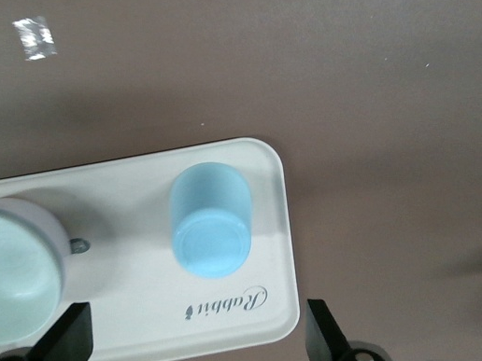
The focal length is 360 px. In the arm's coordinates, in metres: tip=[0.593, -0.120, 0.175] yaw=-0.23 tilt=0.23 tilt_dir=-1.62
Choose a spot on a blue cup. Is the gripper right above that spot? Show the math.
Blue cup: at (211, 195)
Where the gripper would land: (202, 221)
Gap right in the image ~ 0.007 m
Gap up in the image ~ 0.010 m
Image right, in the arm's axes = (cos(yaw), sin(yaw)) = (cos(-0.23), sin(-0.23)) = (0.974, -0.228)
Image up, in the arm's axes = (-sin(yaw), cos(yaw)) = (0.228, 0.974)
Move = gap right * image right + gap up * image up = 0.007 * (0.974, -0.228) + 0.010 * (0.228, 0.974) = (0.009, 0.008) m
Goal = tip + move = (0.593, -0.120) + (0.009, 0.008) = (0.602, -0.112) m
Length of the move = sqrt(0.009**2 + 0.008**2) = 0.012 m
Lined up (within 0.02 m)? 0.012 < 0.02, so yes
